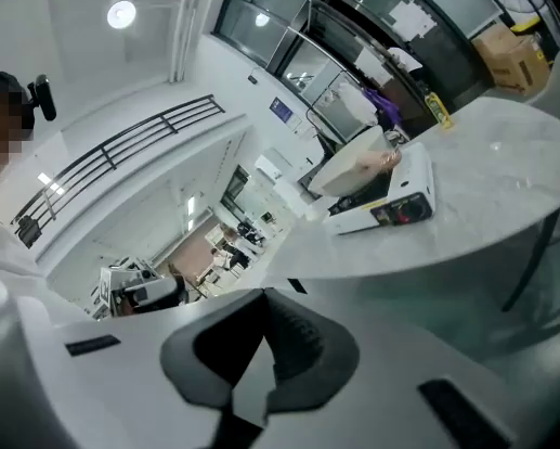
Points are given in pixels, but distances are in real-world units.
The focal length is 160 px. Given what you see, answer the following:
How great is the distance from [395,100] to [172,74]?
469.4cm

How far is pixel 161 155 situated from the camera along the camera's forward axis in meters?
2.204

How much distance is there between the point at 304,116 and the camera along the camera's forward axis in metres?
2.490

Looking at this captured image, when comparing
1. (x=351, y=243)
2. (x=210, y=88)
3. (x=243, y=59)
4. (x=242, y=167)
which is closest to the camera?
(x=351, y=243)

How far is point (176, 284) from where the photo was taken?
203 mm

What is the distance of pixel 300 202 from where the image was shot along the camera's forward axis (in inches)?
138.14

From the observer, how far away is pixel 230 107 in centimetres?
315.3

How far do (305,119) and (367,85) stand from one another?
3.768 feet

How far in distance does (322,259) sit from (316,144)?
2755mm

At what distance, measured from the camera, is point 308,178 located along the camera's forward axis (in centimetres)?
343.1

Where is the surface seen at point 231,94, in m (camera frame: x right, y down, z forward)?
(-1.024, -2.840, 2.877)

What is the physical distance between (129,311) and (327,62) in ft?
10.950

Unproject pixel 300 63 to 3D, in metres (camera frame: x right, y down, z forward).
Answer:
(0.430, -2.764, 2.103)

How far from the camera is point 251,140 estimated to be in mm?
3543

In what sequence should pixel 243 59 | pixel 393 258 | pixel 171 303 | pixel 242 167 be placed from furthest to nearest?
pixel 242 167 > pixel 243 59 > pixel 393 258 > pixel 171 303

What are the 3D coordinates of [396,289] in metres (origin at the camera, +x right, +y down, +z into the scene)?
(0.242, 0.135, 0.298)

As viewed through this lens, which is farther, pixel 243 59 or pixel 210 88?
pixel 210 88

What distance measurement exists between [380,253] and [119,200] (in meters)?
2.988

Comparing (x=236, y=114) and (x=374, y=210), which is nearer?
(x=374, y=210)

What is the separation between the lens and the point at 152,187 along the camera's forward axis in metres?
2.216

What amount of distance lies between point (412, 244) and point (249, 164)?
14.263ft

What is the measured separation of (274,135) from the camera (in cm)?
310.8

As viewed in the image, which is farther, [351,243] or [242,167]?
[242,167]
